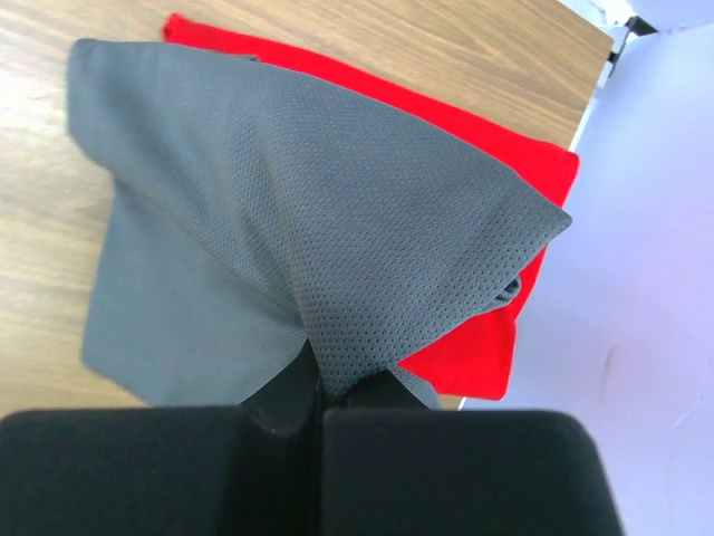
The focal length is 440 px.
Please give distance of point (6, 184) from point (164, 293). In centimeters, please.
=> ~10.5 centimetres
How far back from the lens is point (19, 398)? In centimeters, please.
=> ~26.8 centimetres
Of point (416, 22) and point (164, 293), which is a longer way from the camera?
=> Point (416, 22)
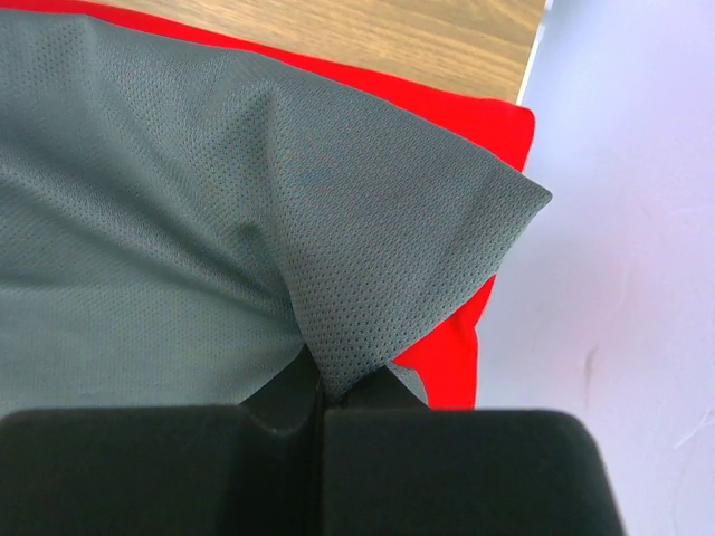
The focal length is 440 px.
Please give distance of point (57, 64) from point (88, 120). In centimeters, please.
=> ~1.7 centimetres
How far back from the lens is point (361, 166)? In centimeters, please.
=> ~12.5 centimetres
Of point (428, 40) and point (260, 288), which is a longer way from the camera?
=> Point (428, 40)
